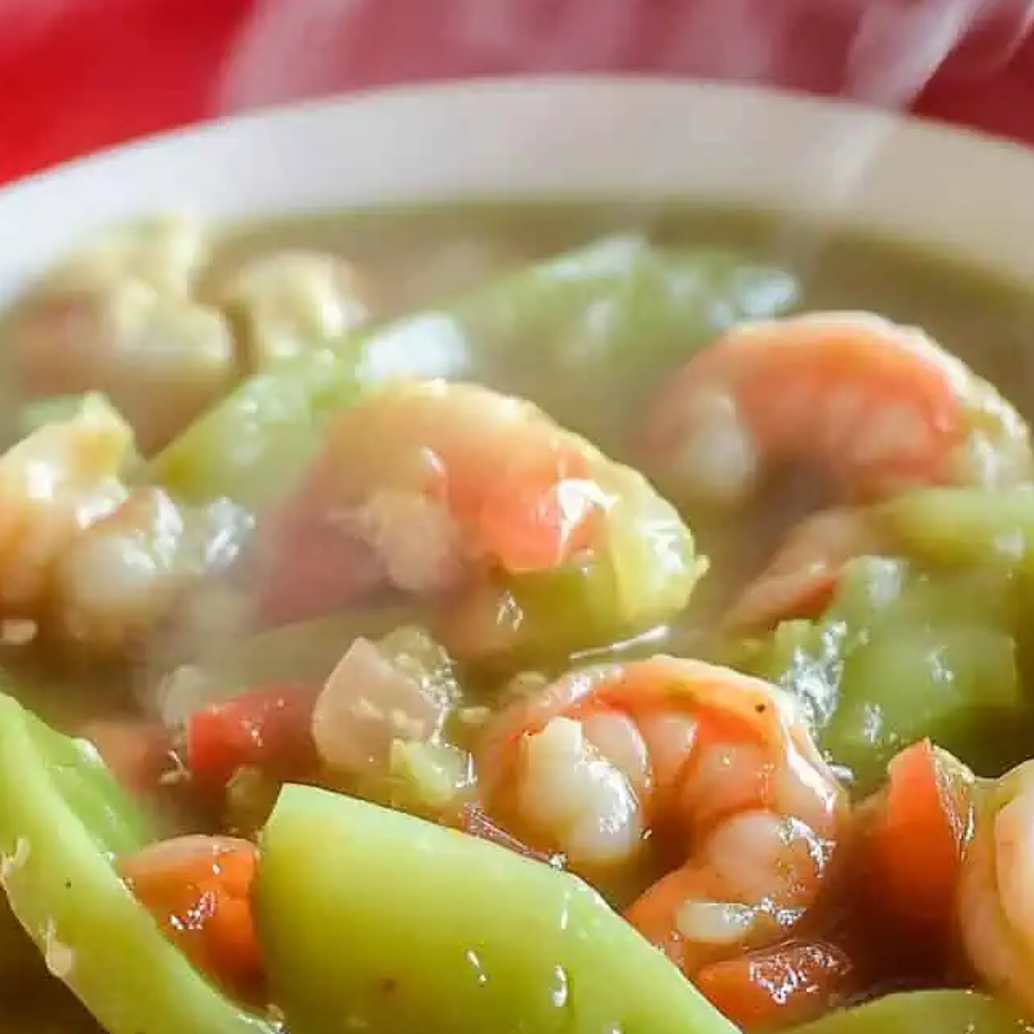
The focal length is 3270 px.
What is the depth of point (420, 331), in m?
0.331
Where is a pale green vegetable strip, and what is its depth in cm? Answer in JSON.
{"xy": [500, 346], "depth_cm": 33.4}
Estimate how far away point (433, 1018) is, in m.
0.255
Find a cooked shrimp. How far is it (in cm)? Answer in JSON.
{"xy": [476, 521], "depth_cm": 30.1}
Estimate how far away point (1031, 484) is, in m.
0.309
